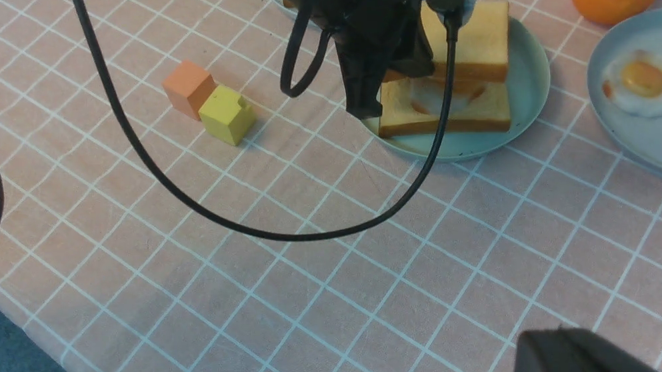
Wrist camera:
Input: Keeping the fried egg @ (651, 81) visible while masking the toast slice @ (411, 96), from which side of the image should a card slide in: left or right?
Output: Left
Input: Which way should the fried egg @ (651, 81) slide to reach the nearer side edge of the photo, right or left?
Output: Right
